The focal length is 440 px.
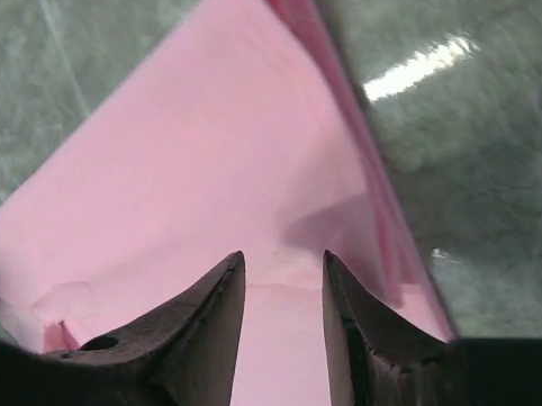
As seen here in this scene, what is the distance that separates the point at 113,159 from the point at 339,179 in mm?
144

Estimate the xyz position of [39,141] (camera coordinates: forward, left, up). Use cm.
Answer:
(29.6, 15.0, 4.0)

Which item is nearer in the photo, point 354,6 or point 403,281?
point 354,6

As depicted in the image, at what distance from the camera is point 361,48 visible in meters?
0.131

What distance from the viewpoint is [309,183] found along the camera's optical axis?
16.0cm

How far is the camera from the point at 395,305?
155mm

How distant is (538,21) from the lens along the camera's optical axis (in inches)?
3.95

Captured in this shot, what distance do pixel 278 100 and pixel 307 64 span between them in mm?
19

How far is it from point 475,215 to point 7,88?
0.296m

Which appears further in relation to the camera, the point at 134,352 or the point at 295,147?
the point at 295,147

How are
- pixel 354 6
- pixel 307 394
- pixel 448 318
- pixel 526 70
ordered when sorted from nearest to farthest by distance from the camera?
pixel 526 70
pixel 354 6
pixel 448 318
pixel 307 394

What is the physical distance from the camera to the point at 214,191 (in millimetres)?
197

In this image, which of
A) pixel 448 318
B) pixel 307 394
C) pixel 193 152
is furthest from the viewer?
pixel 307 394

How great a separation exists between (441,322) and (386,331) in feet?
0.262

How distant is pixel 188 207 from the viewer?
21.5 centimetres

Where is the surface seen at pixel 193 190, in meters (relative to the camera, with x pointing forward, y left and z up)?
(0.207, 0.035, 0.006)

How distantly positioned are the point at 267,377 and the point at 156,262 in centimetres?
8.9

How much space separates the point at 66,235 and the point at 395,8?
0.940 ft

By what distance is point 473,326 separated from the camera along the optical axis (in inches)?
5.63

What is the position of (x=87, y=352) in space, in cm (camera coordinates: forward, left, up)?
(7.1, 2.9, -2.4)

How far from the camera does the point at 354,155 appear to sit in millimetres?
141

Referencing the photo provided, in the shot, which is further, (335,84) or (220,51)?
(220,51)

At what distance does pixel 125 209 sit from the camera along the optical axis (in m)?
0.256
